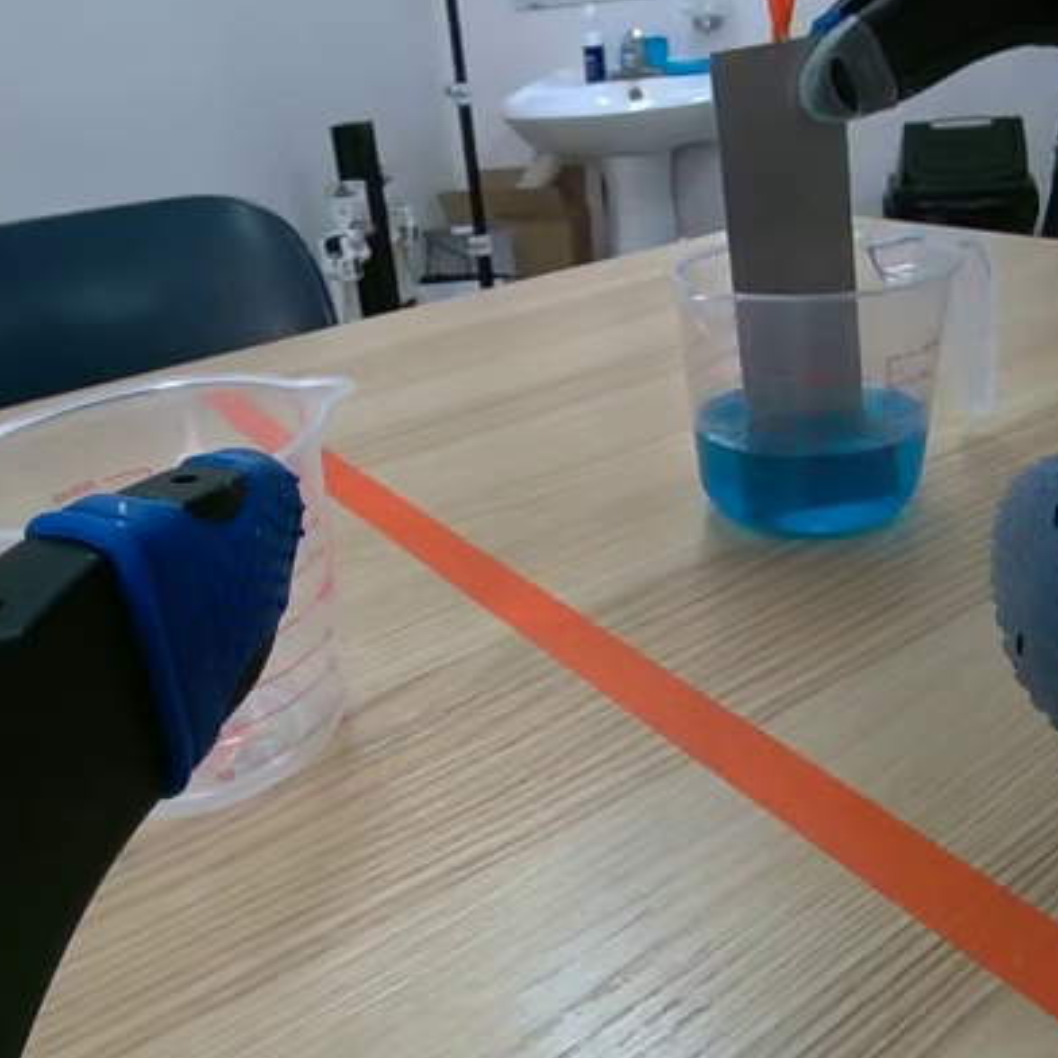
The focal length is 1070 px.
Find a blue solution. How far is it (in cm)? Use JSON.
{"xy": [816, 476], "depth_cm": 34.0}
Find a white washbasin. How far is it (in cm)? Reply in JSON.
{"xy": [641, 117], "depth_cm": 245.9}
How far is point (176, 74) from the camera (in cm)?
209.2
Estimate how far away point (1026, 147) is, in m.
2.415
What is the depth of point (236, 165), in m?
2.215
